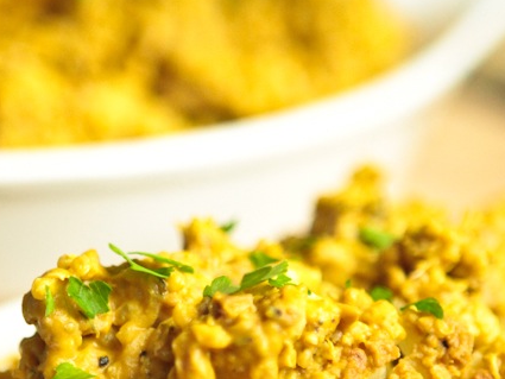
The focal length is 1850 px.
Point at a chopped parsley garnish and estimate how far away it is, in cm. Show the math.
Pixel: (157, 258)
Edge pixels: (111, 250), (191, 272)
Apparent span = √((191 − 111)² + (272 − 250)²) = 83 px
Actual span ≈ 1.4 cm
Depth = focal length × actual span / apparent span = 1850 × 1.4 / 83 = 31.2 cm
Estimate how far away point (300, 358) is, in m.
0.29
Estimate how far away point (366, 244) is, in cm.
33.8
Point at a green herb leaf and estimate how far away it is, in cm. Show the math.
Pixel: (252, 279)
Edge pixels: (202, 292), (288, 272)
Apparent span = √((288 − 202)² + (292 − 272)²) = 88 px
Actual span ≈ 1.4 cm
Depth = focal length × actual span / apparent span = 1850 × 1.4 / 88 = 29.4 cm
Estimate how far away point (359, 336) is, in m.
0.30
